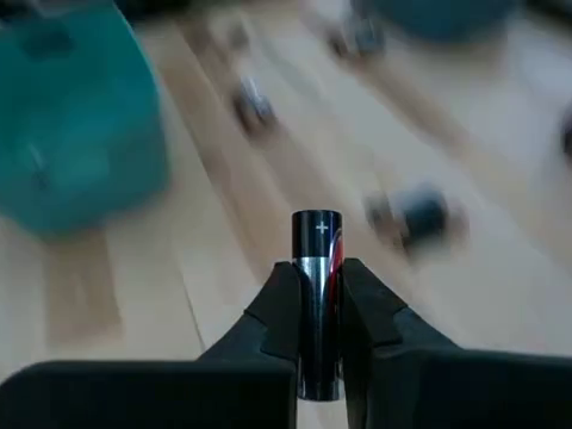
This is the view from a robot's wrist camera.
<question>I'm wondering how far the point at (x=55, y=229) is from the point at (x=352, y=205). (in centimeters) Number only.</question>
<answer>21.4</answer>
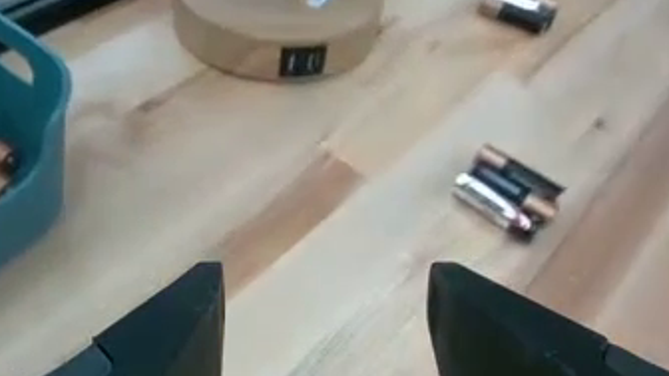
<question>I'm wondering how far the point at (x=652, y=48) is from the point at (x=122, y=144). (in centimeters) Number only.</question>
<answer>38.6</answer>
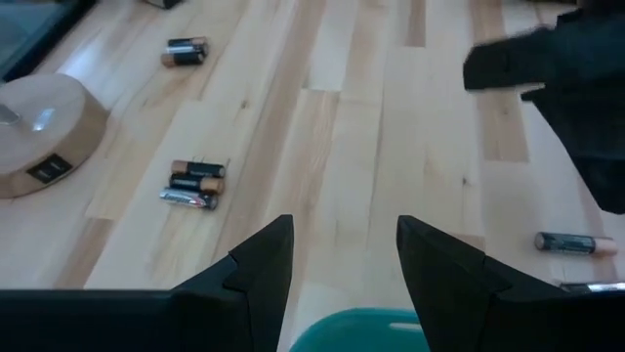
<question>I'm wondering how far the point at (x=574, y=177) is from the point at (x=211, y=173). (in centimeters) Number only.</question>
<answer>31.3</answer>
